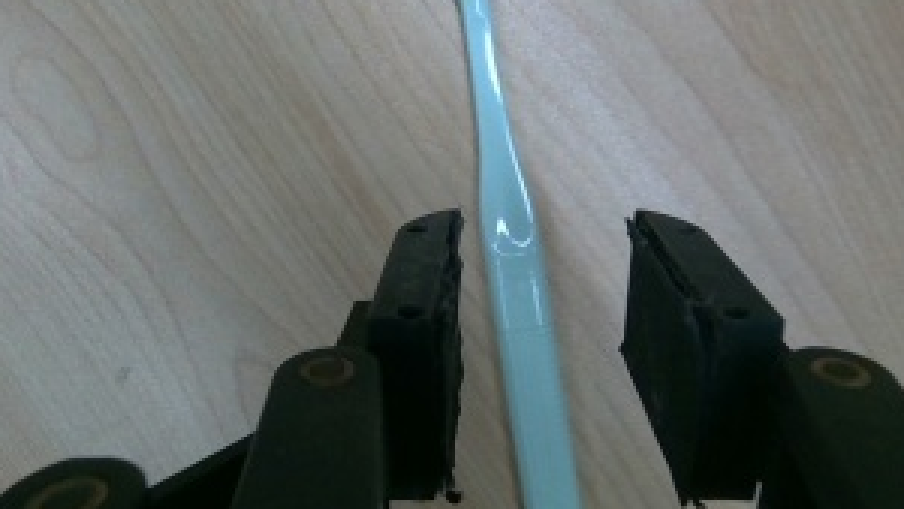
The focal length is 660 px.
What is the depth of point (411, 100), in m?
0.14
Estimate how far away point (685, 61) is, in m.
0.14
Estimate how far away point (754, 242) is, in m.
0.15
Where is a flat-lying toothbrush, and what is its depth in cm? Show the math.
Location: (504, 224)
Opposite edges: (482, 227), (535, 219)
Apparent size = √((535 − 482)² + (227 − 219)²) = 54 px
Actual size ≈ 1.2 cm
Distance from the camera = focal length × actual size ÷ apparent size = 660 × 1.2 ÷ 54 = 14.7 cm
